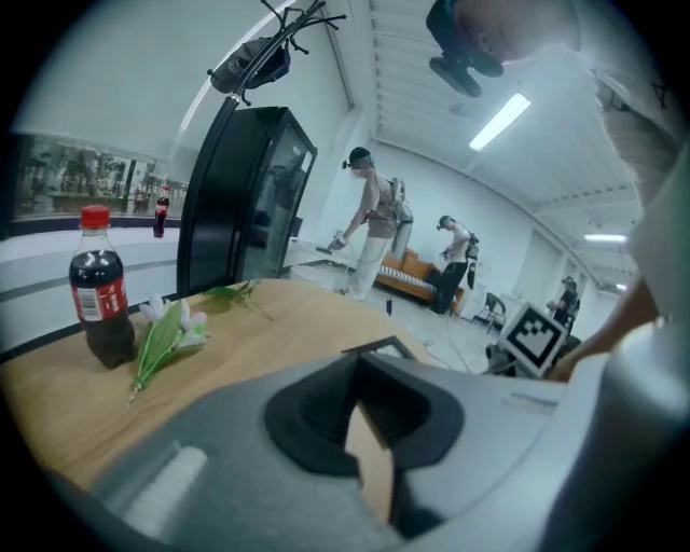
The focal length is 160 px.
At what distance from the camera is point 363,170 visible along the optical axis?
1201mm

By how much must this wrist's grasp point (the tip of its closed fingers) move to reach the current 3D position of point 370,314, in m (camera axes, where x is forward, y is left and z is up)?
(0.366, -0.053, -0.065)

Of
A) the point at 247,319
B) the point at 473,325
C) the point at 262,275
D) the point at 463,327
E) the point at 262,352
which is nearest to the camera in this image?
the point at 262,352

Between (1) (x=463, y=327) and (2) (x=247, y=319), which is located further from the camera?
(1) (x=463, y=327)

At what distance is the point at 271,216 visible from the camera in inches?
26.06

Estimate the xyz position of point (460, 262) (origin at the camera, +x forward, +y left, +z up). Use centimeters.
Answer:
(203.0, -155.8, 17.2)

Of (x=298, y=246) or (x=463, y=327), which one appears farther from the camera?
(x=463, y=327)

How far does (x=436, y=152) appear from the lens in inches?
95.33

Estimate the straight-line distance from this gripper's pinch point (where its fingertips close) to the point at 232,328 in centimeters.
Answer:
22.6

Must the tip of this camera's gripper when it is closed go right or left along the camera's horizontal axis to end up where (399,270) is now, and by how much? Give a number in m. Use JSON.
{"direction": "right", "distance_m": 0.874}

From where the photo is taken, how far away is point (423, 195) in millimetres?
2689

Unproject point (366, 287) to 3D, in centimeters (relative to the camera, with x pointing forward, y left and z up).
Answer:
(155.3, -15.4, -12.2)

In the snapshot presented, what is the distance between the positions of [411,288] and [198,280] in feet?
8.085

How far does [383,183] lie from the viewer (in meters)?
1.265

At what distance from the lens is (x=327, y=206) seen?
2124 millimetres

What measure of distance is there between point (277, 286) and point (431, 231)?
3025mm

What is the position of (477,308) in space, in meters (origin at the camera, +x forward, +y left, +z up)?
(2.609, -2.418, -0.653)

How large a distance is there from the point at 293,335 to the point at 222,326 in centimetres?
11.9

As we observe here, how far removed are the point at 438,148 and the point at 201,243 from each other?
3642mm

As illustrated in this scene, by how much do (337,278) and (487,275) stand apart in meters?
2.781

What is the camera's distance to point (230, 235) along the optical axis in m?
0.532

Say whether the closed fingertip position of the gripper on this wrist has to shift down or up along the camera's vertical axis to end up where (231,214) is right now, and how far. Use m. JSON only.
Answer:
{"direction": "up", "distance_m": 0.278}

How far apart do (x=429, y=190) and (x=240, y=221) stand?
315.4 centimetres

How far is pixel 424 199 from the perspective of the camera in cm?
269.7

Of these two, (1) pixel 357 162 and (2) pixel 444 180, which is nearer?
(1) pixel 357 162

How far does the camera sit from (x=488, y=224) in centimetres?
256.2

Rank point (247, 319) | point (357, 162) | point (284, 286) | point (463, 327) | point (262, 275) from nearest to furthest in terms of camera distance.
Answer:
point (247, 319), point (284, 286), point (262, 275), point (357, 162), point (463, 327)
